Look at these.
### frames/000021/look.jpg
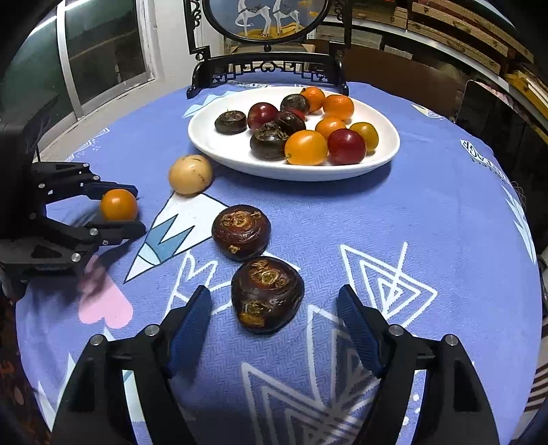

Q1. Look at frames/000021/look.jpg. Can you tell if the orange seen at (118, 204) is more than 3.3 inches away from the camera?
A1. yes

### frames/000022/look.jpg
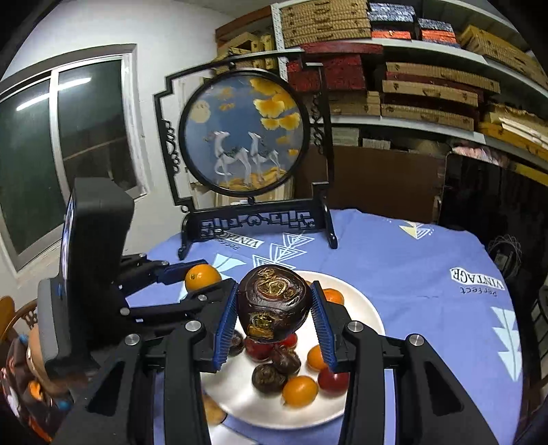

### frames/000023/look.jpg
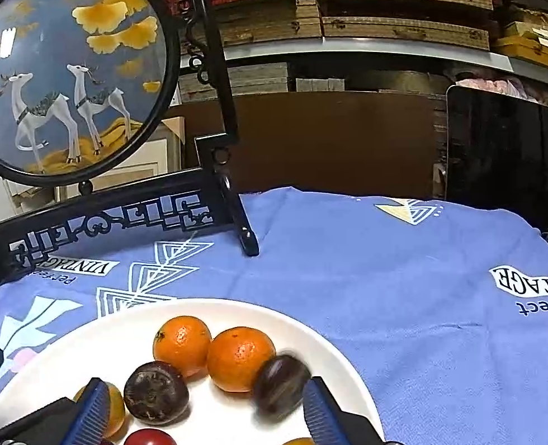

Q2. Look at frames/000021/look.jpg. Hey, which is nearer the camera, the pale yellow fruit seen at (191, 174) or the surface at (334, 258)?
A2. the surface at (334, 258)

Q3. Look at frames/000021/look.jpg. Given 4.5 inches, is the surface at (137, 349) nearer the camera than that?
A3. yes

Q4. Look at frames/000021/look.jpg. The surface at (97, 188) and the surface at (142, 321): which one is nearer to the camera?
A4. the surface at (142, 321)

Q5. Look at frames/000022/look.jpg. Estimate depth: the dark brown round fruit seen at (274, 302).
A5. 3.9 inches

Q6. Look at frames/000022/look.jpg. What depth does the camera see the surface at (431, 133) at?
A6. 31.2 inches

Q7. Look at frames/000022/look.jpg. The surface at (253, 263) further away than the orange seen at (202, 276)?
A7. yes

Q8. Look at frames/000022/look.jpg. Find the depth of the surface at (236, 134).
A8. 16.8 inches

